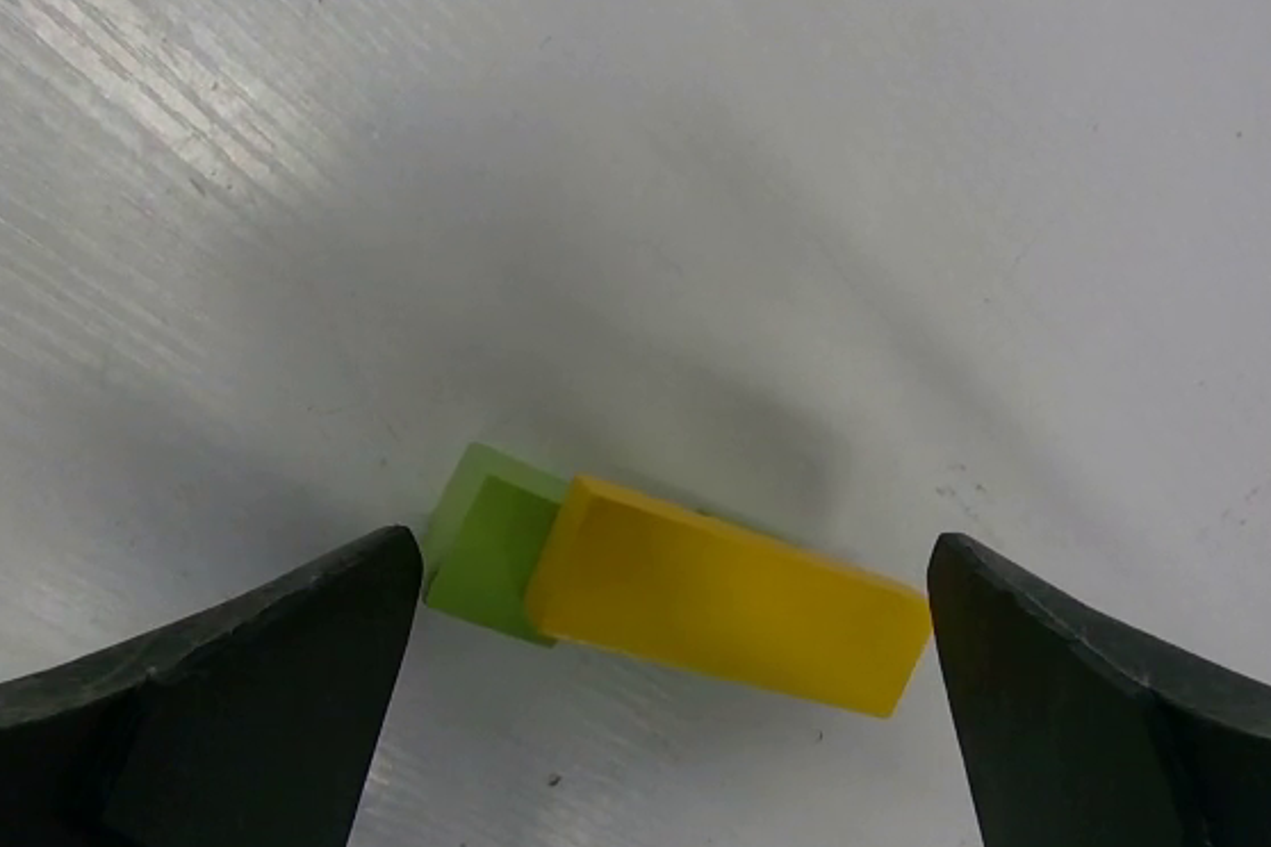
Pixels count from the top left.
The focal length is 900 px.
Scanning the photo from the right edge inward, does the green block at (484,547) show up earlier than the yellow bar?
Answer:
no
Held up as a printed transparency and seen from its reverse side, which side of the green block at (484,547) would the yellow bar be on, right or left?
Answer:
left
